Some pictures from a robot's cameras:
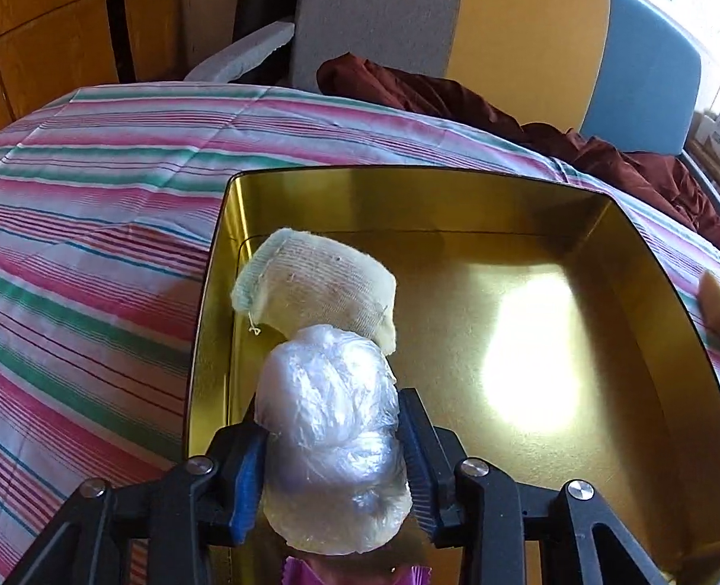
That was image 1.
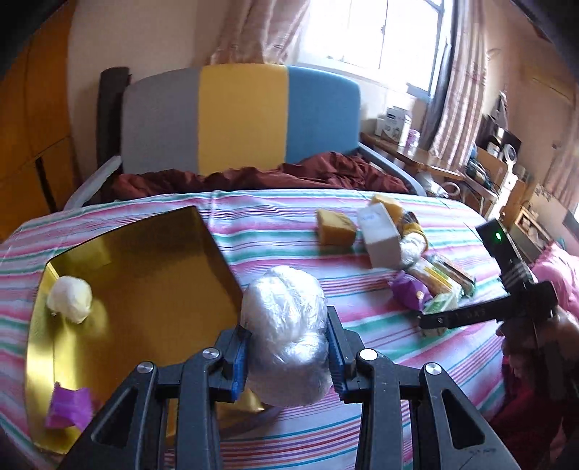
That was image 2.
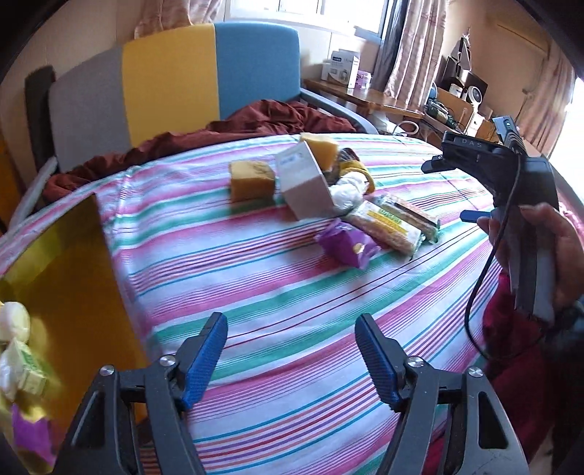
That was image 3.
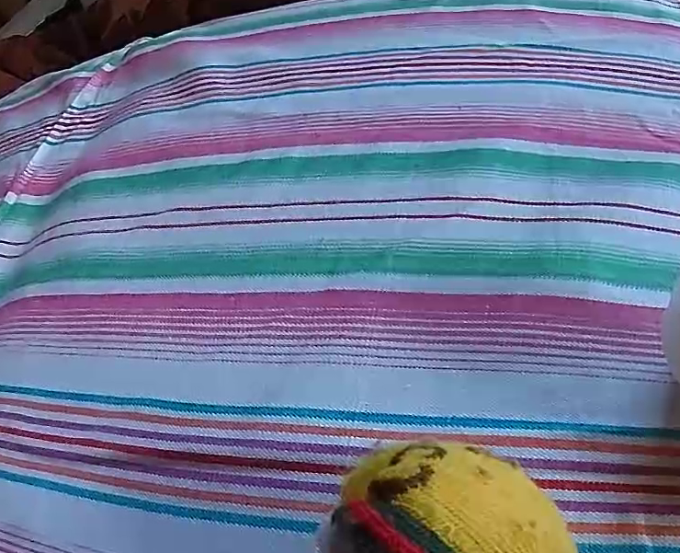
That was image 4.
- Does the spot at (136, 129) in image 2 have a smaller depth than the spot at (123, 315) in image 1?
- no
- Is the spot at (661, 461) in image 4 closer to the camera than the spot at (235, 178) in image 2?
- yes
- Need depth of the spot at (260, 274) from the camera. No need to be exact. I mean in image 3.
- 22 centimetres
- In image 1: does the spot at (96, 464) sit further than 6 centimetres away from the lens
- yes
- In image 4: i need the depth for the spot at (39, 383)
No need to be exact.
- 18 centimetres
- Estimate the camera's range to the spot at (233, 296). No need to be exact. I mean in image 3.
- 20 centimetres
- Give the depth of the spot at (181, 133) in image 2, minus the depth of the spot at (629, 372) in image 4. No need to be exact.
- 62 centimetres
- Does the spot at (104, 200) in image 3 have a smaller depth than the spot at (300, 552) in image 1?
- no
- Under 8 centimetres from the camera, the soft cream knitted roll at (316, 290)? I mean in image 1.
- no
